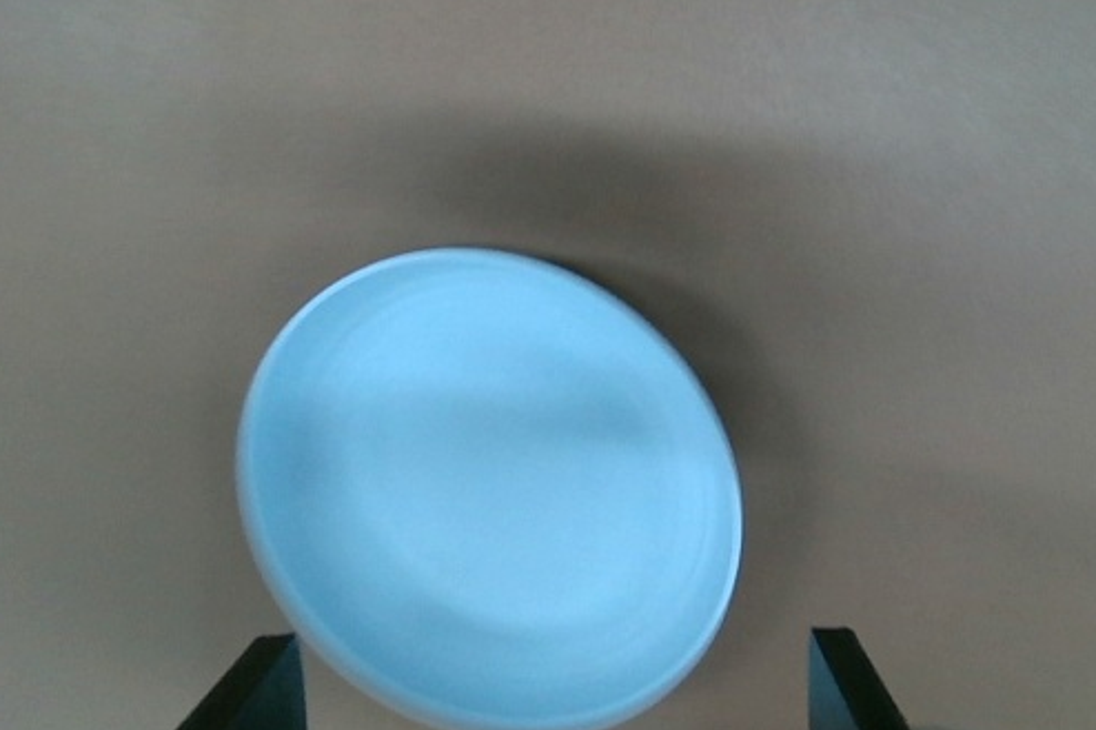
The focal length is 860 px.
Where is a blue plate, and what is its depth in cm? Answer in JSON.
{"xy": [491, 491], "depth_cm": 35.7}
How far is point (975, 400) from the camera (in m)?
0.314
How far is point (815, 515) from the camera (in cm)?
33.4
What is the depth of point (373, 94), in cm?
33.3
